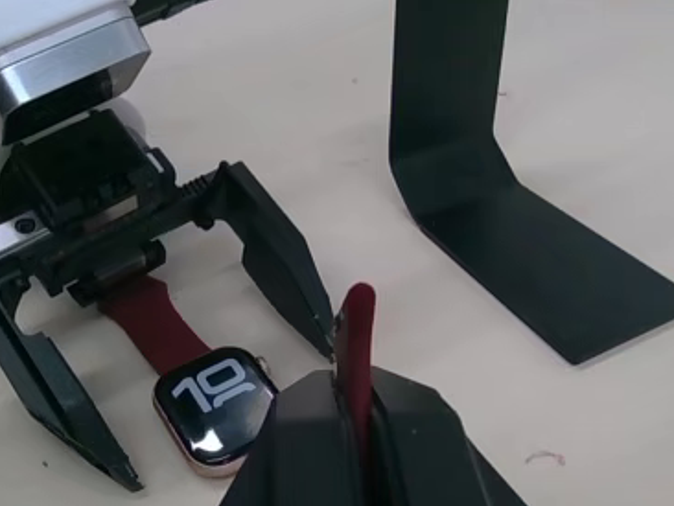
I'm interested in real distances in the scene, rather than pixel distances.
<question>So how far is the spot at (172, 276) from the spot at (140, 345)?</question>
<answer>I'd say 4.2 cm.</answer>
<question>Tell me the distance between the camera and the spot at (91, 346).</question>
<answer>Maybe 25.4 cm.</answer>
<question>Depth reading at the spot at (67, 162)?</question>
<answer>I'd say 21.9 cm.</answer>
